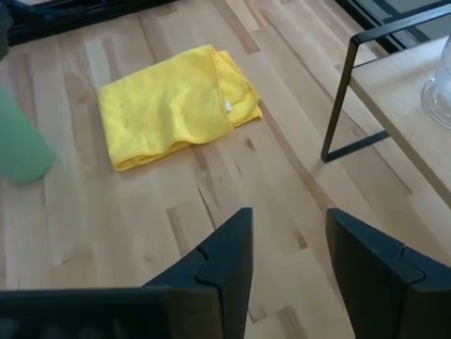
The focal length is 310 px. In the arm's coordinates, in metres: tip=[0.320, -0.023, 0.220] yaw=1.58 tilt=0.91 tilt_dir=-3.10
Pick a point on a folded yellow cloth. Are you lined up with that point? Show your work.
Folded yellow cloth: pixel (177, 104)
Spot straight below the gripper: (288, 308)
Error right in the image ≈ -0.148 m
Error up in the image ≈ 0.260 m
Image right, in the arm's axes = (cos(yaw), sin(yaw)) = (cos(1.58), sin(1.58)) = (-0.009, 1.000)
Image up, in the arm's axes = (-sin(yaw), cos(yaw)) = (-1.000, -0.009)
Move = error right * image right + error up * image up = -0.148 * (-0.009, 1.000) + 0.260 * (-1.000, -0.009) = (-0.259, -0.150) m
Goal = tip + move = (0.320, -0.023) + (-0.259, -0.150) = (0.061, -0.173) m
Distance to move = sqrt((-0.259)^2 + (-0.150)^2) = 0.299 m
Lined up (within 0.02 m)? 0.299 >= 0.02, so no
